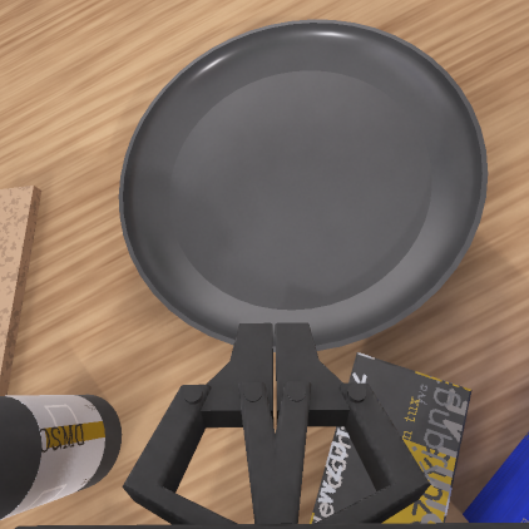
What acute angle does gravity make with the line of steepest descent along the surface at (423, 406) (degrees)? 90
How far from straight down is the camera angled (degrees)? 20
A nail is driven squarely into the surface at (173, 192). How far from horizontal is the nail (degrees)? 87
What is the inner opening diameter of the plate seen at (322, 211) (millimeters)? 179
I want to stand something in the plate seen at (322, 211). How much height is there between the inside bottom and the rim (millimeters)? 16
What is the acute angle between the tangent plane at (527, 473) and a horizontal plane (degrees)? 90
